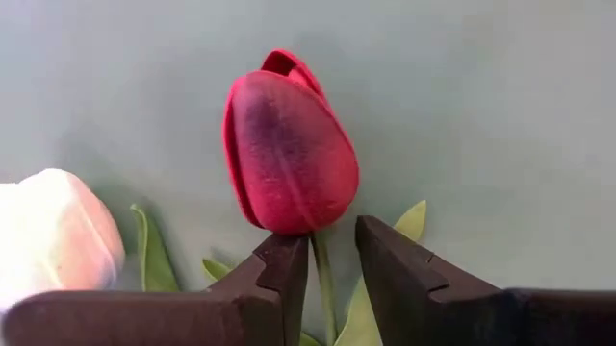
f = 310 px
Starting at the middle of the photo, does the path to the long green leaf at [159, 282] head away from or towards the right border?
Away from
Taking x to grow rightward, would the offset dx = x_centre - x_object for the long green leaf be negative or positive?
Positive
